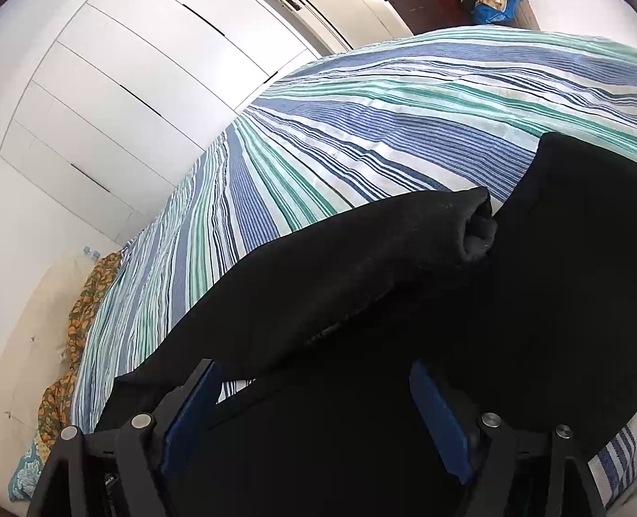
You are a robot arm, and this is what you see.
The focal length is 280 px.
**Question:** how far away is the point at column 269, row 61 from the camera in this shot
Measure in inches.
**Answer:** Approximately 70.5 inches.

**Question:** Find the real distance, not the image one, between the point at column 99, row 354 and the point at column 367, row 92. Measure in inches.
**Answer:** About 43.8 inches, straight-line.

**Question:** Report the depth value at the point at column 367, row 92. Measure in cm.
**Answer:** Close to 39.3 centimeters.

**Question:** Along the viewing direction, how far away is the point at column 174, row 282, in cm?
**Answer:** The depth is 52.1 centimeters.

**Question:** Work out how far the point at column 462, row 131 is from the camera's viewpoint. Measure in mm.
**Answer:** Roughly 215 millimeters.

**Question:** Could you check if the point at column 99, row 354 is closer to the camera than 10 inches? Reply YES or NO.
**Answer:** NO.

